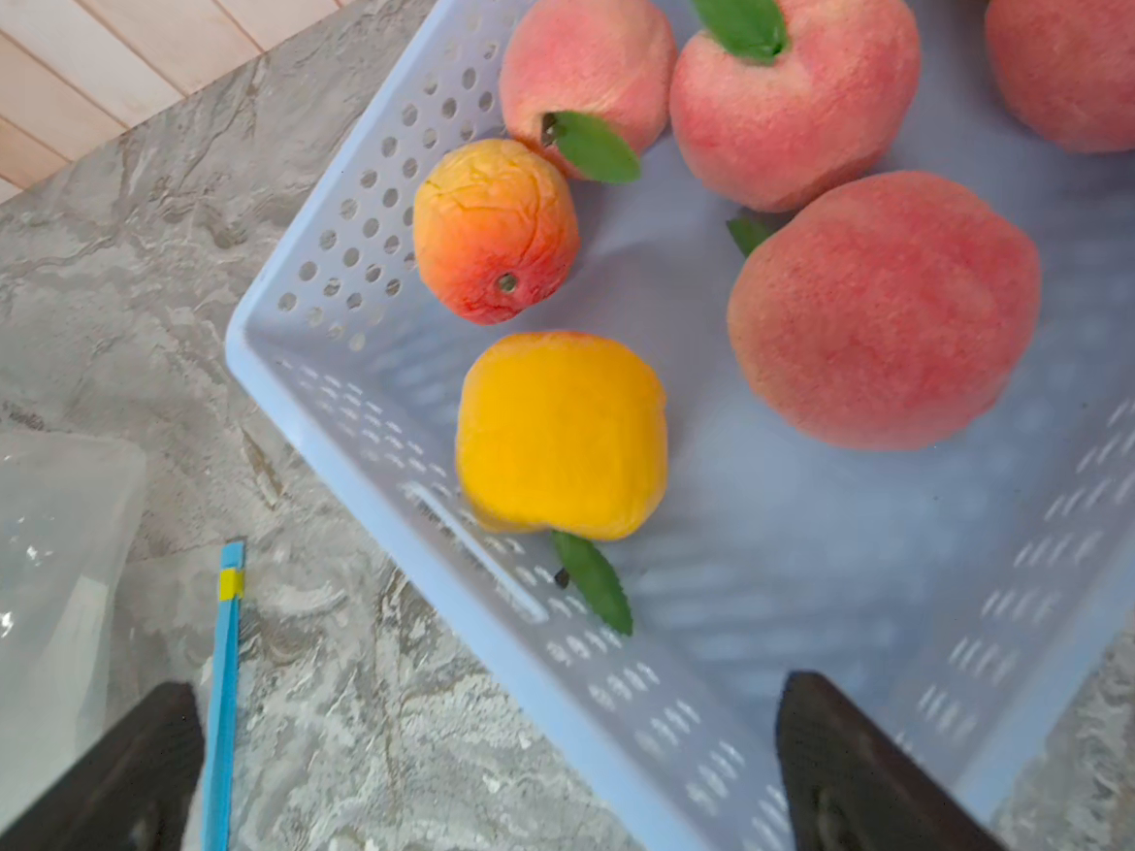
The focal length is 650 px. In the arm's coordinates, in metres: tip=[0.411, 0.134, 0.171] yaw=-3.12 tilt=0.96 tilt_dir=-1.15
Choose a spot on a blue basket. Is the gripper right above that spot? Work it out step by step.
Blue basket: at (946, 572)
Where the gripper would land: (693, 676)
Offset right in the image ≈ 0.077 m
Offset up in the image ≈ 0.029 m
Image right, in the arm's axes = (cos(yaw), sin(yaw)) = (cos(-3.12), sin(-3.12)) = (-1.000, -0.022)
Image up, in the arm's axes = (-sin(yaw), cos(yaw)) = (0.022, -1.000)
Move = offset right · image right + offset up · image up = 0.077 · (-1.000, -0.022) + 0.029 · (0.022, -1.000) = (-0.076, -0.031) m
New position = tip + move = (0.411, 0.134) + (-0.076, -0.031) = (0.335, 0.103) m
Distance to move = √((-0.076)² + (-0.031)²) = 0.082 m
Lined up (within 0.02 m)? 0.082 ≥ 0.02, so no
